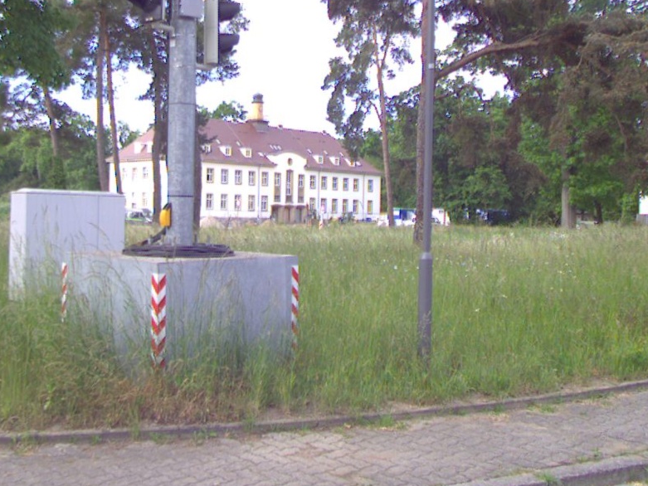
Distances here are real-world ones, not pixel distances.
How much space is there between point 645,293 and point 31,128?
56125 mm

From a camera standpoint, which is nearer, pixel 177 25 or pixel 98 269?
pixel 98 269

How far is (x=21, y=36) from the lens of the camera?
18.1m

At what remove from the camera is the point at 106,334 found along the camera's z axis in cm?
567

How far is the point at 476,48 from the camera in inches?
806

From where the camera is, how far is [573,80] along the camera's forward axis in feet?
68.6

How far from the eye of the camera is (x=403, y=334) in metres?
6.86

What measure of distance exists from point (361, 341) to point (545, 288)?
2963mm

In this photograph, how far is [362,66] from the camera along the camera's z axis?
71222mm

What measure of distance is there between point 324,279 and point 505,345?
232 cm

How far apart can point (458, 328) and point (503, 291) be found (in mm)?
1321

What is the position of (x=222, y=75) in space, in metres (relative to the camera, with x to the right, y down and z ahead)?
(-7.29, -11.49, 58.07)

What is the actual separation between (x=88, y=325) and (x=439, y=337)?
3.06 metres

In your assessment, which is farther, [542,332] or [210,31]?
[542,332]

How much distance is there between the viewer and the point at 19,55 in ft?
60.1

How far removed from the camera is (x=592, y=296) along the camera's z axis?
909 cm

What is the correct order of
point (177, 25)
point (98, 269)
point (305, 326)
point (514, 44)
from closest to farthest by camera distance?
1. point (98, 269)
2. point (177, 25)
3. point (305, 326)
4. point (514, 44)

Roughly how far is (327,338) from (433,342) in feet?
3.03

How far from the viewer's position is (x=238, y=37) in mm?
6762

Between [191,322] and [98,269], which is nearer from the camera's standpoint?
[98,269]

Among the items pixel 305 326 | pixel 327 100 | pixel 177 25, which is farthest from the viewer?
pixel 327 100

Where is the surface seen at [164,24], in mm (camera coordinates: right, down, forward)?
(-1287, -1691, 6464)

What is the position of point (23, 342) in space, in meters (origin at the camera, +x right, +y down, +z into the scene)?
(-2.15, 0.69, 5.74)
